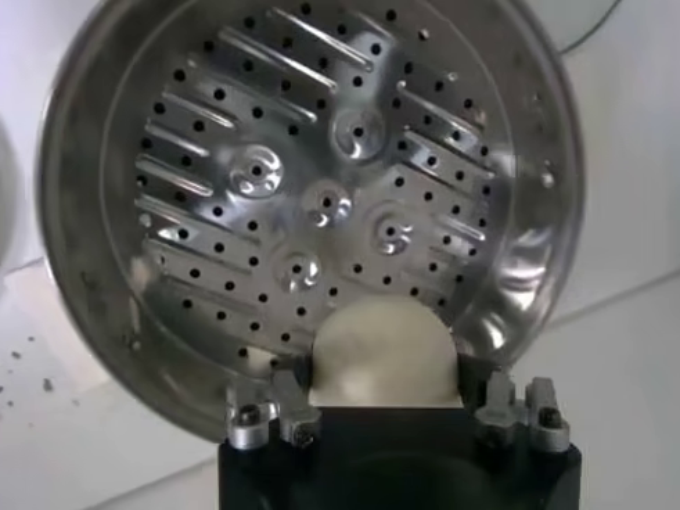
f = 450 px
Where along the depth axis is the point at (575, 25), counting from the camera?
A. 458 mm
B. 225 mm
A

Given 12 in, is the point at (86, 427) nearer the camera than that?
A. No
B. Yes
A

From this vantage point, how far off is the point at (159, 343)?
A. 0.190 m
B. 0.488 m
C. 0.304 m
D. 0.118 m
C

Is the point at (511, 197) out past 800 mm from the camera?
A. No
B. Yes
A

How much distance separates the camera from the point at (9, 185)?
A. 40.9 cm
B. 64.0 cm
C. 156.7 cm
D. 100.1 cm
A

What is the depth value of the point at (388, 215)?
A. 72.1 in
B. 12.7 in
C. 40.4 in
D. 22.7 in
B

